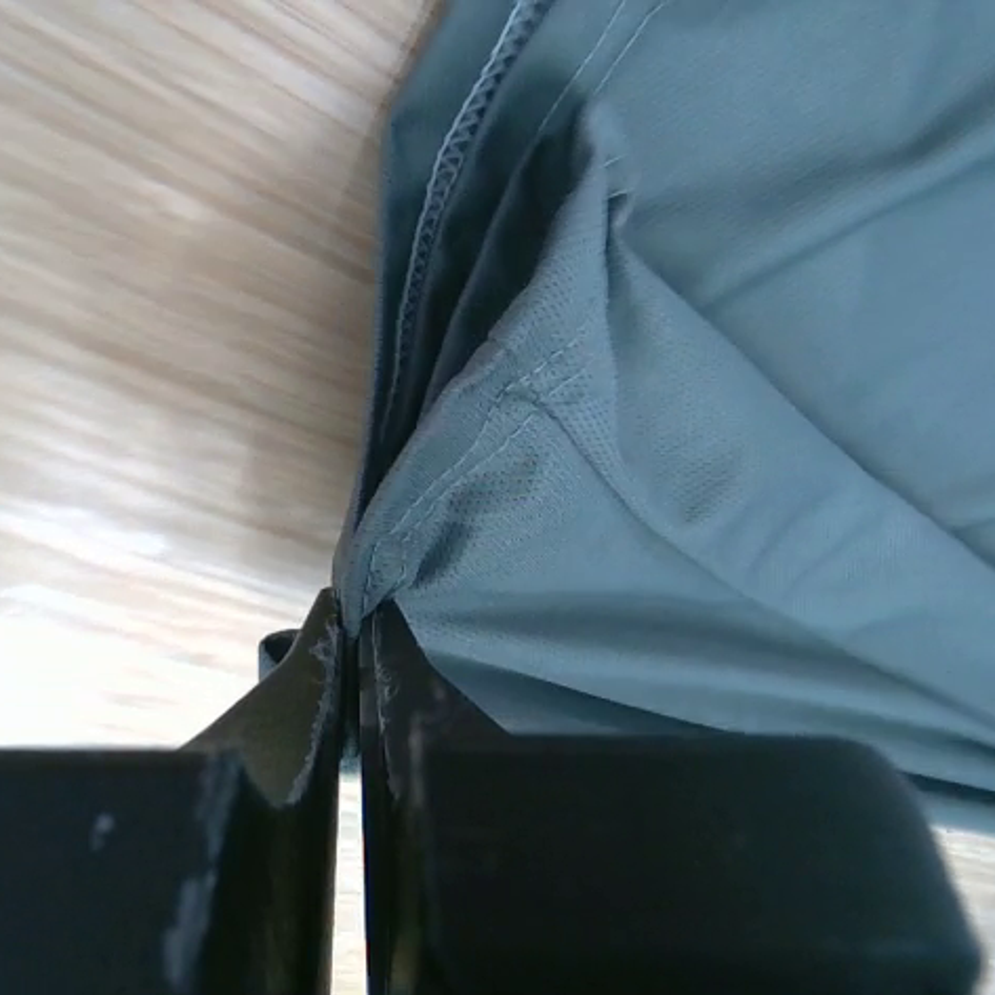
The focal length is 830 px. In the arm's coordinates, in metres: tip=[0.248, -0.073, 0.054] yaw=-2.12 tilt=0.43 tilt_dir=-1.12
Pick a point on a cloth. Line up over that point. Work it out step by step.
Cloth: at (691, 421)
Where the gripper would land: (312, 495)
Error right in the picture ≈ 0.090 m
Error up in the picture ≈ 0.012 m
Picture right, in the arm's axes = (cos(yaw), sin(yaw)) = (cos(-2.12), sin(-2.12)) = (-0.522, -0.853)
Picture up, in the arm's axes = (-sin(yaw), cos(yaw)) = (0.853, -0.522)
Move = error right · picture right + error up · picture up = 0.090 · (-0.522, -0.853) + 0.012 · (0.853, -0.522) = (-0.037, -0.083) m
New position = tip + move = (0.248, -0.073) + (-0.037, -0.083) = (0.211, -0.156) m
Length of the move = √((-0.037)² + (-0.083)²) = 0.091 m
Lined up to begin with (within 0.02 m)? 0.091 ≥ 0.02, so no
